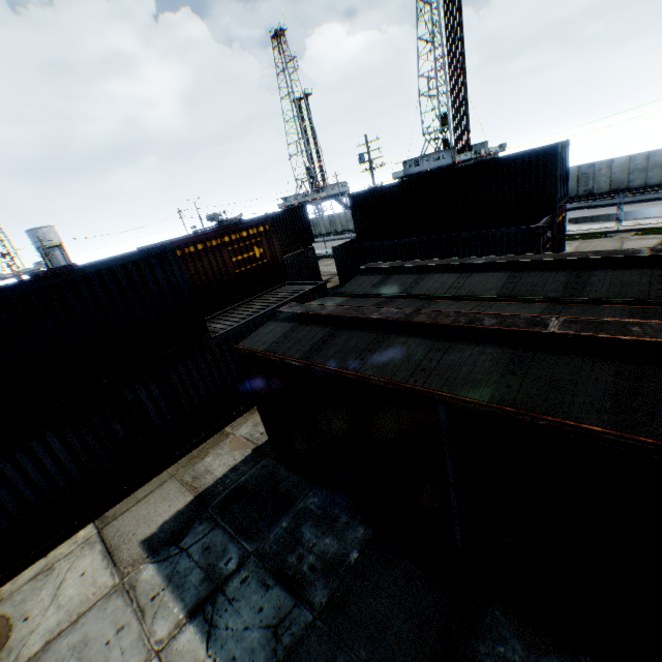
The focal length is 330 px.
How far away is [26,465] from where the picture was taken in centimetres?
754

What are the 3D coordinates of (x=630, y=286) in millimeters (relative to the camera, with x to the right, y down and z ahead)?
(5198, -781, 5746)

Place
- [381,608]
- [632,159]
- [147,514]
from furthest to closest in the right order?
[632,159] > [147,514] > [381,608]

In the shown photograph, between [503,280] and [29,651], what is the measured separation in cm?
1166

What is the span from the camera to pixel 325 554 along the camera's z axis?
6.37m

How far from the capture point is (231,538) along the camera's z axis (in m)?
7.18

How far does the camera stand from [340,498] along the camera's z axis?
747cm

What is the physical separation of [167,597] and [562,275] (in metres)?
10.0

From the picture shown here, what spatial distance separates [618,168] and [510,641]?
39.1 metres

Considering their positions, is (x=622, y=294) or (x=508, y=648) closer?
(x=508, y=648)

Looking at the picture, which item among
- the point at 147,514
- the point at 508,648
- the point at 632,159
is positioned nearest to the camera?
the point at 508,648

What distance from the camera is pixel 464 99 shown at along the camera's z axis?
145ft

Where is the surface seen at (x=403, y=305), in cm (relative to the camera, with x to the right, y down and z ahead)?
(163, -57, 739)

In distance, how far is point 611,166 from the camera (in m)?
29.9

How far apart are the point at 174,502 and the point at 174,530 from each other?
92 cm

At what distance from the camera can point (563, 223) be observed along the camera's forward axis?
17.3m

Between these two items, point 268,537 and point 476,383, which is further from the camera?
point 268,537

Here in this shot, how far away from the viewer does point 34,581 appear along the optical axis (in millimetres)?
7328

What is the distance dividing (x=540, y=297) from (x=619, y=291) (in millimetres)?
1150

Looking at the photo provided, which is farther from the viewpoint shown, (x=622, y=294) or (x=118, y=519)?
(x=118, y=519)

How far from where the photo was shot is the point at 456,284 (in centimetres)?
786

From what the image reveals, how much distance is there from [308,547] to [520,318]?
581 centimetres

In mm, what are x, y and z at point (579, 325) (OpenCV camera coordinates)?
(3323, -76, 4422)
